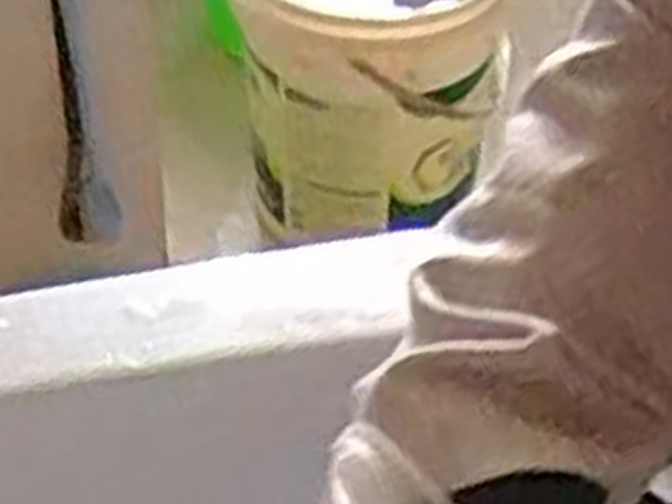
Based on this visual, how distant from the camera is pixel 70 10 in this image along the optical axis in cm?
154.2

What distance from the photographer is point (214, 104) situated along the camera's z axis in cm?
182.5

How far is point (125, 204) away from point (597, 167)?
1.47m

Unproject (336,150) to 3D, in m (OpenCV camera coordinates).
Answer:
(0.001, -0.117, 1.654)

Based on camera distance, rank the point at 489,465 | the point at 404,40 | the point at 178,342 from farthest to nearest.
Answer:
the point at 404,40
the point at 178,342
the point at 489,465

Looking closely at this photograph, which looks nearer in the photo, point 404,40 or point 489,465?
point 489,465

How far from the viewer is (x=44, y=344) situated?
1.640ft

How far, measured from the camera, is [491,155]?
1705 mm

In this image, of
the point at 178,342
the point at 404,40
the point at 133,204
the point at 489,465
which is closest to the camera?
the point at 489,465

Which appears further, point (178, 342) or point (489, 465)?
point (178, 342)

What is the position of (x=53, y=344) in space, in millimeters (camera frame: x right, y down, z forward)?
(-97, 32, 501)

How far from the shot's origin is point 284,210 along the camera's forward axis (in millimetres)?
1764

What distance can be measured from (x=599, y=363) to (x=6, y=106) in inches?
50.38

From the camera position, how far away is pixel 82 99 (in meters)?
1.64

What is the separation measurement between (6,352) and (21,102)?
43.21 inches

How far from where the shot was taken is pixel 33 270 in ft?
5.59

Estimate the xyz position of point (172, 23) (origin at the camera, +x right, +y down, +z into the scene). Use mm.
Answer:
(-196, -274, 1721)

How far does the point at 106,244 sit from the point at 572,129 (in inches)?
55.89

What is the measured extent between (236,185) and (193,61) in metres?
0.20

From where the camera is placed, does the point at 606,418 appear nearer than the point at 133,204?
Yes

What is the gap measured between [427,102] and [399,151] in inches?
3.01

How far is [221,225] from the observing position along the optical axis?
1.90m

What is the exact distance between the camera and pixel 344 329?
51.1cm
